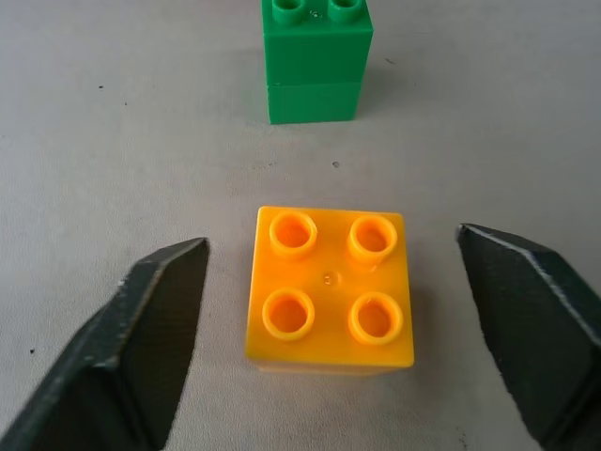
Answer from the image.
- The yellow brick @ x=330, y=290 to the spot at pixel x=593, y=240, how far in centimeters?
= 9.0
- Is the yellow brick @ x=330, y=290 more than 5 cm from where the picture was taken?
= Yes.
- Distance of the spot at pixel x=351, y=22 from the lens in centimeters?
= 10.5
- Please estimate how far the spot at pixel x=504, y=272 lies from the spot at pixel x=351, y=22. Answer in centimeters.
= 7.9
